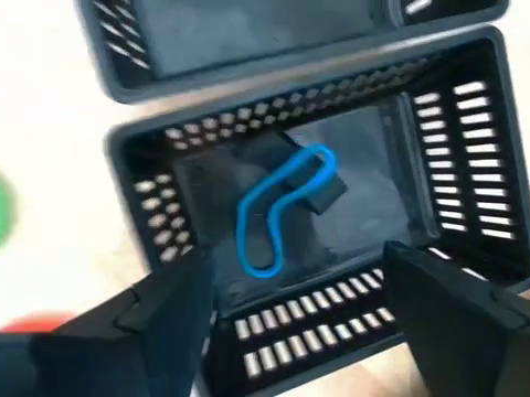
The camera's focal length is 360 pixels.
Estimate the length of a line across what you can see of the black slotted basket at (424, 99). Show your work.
Real span ≈ 11.1 cm
Edge pixels: (301, 79), (378, 349)
Apparent span = √((378 - 301)² + (349 - 79)²) = 281 px
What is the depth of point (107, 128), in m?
0.166
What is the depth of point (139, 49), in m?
0.159
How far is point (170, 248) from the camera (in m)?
0.141
